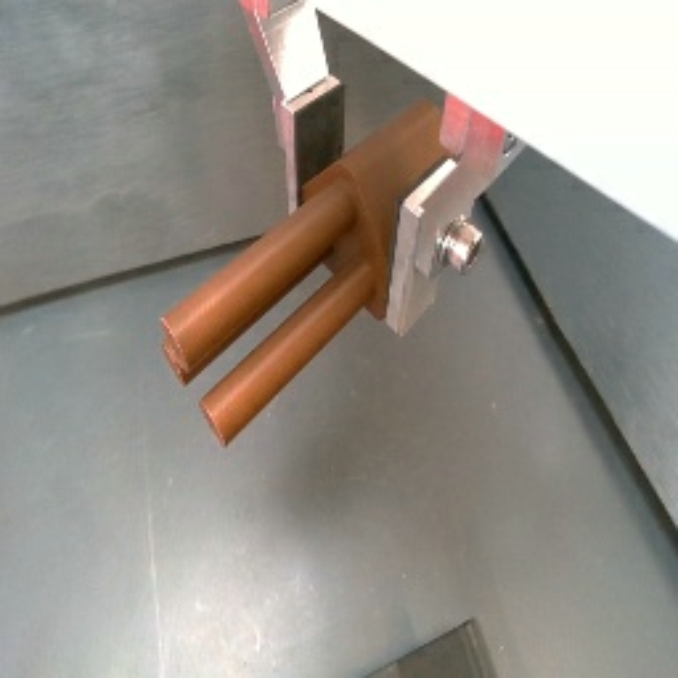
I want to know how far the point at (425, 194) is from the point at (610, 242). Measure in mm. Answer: About 193 millimeters apart.
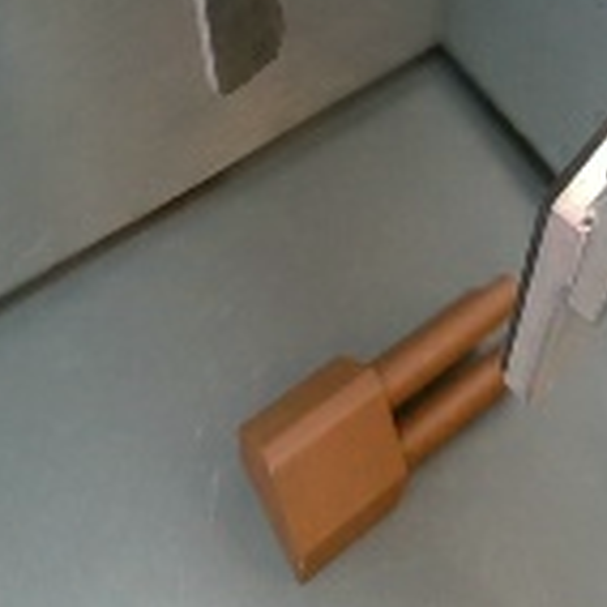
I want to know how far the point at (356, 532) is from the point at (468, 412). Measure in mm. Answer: About 51 millimeters apart.
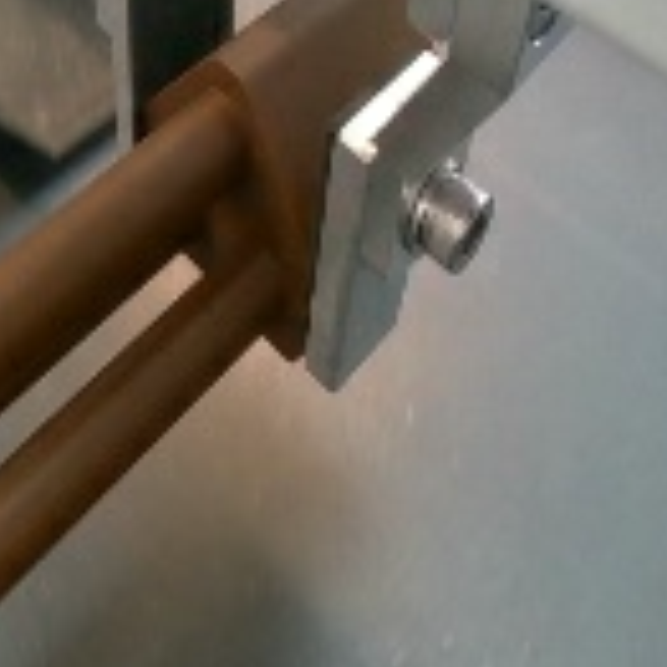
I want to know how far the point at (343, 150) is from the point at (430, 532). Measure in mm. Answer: About 100 millimeters apart.
